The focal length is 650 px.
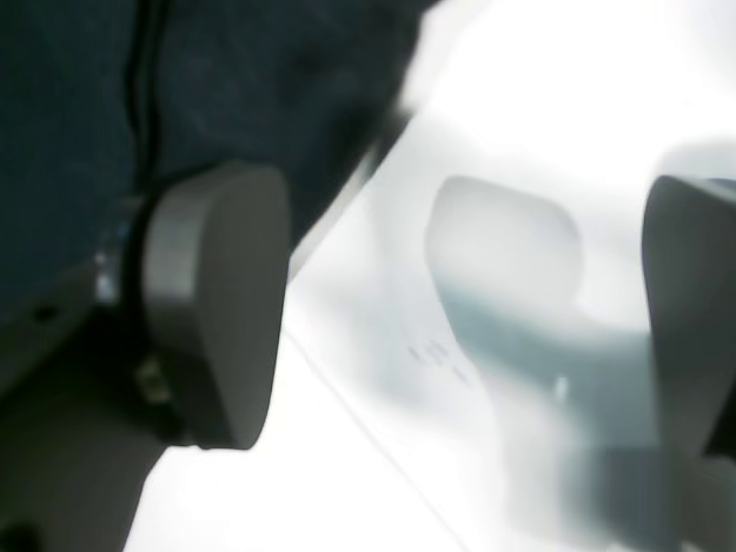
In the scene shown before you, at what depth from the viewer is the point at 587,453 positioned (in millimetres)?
126

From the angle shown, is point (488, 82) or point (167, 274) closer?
point (167, 274)

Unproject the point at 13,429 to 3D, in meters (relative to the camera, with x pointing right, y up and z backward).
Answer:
(-0.032, -0.014, -0.065)

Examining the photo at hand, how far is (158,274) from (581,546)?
0.342ft

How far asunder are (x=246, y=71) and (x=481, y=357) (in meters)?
0.088

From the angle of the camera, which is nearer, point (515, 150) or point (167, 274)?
point (167, 274)

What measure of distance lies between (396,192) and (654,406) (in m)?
0.069

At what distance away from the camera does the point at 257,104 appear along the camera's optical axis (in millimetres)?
160

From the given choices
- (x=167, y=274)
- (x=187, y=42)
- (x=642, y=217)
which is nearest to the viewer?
(x=167, y=274)

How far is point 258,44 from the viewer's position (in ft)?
0.510

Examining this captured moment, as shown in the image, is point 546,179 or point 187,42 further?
point 187,42

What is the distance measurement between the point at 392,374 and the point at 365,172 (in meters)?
0.047

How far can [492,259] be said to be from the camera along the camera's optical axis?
0.130 m

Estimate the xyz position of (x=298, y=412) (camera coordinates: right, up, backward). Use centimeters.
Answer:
(-1.7, -3.6, -17.4)

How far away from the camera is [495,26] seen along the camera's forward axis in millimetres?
120

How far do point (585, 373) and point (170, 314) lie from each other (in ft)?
0.268

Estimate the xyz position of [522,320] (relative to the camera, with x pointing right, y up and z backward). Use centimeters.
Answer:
(3.2, -0.9, -12.9)

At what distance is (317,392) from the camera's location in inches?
6.60

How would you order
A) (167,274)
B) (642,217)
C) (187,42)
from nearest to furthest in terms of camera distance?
(167,274), (642,217), (187,42)

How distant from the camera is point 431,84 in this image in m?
0.131

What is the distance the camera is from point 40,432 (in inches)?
2.67

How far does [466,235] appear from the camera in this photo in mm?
133

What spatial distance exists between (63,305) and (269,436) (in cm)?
11.3
